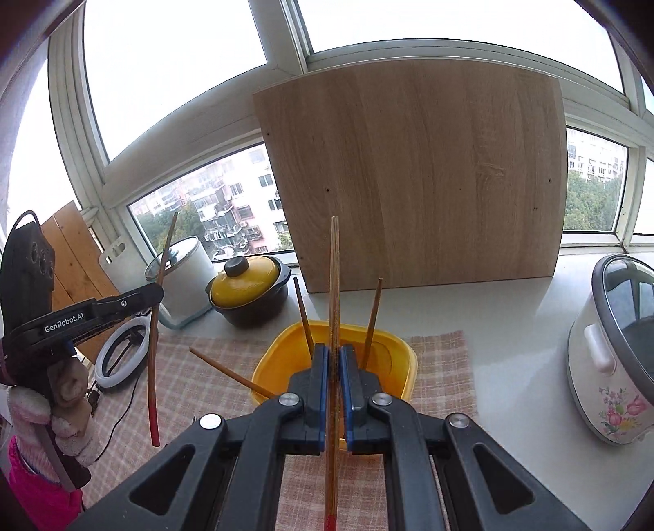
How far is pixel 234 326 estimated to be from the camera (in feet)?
1.67

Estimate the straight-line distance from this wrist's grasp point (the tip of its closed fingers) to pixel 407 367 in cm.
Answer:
10.7

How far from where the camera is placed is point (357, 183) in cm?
38.8

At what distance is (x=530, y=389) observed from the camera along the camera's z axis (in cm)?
24.8

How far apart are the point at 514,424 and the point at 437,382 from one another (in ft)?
0.44

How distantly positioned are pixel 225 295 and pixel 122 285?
1.674 feet

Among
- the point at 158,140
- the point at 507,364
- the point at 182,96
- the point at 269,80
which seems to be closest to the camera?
the point at 507,364

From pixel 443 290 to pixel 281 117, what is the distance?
1.395ft

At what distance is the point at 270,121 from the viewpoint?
0.35 meters

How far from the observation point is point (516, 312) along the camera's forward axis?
35.5 cm

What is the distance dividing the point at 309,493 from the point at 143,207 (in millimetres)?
862

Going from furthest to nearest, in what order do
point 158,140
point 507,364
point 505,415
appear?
point 158,140, point 507,364, point 505,415

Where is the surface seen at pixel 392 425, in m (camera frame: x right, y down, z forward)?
(0.019, 0.043, 0.066)

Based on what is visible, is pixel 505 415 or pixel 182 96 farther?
pixel 182 96

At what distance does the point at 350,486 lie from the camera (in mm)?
229

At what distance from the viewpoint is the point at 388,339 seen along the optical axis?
233 millimetres

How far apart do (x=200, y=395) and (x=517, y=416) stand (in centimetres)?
50.6

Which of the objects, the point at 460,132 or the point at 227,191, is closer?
the point at 460,132

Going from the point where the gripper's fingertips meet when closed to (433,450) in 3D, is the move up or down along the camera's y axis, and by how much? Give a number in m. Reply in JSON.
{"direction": "down", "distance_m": 0.017}

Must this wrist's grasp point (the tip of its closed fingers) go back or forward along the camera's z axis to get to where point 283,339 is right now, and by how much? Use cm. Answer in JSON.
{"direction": "forward", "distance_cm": 13.4}

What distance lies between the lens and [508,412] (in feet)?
0.78

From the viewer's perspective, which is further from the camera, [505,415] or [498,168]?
[498,168]

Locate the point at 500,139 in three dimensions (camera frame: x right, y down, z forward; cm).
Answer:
(27.7, -23.4, 28.5)

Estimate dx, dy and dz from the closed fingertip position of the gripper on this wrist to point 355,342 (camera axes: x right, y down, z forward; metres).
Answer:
(0.027, 0.025, 0.131)

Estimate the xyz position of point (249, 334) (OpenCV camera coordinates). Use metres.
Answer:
(-0.159, 0.101, 0.478)

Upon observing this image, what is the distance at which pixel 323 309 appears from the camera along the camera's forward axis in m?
0.49

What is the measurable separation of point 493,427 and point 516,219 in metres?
0.35
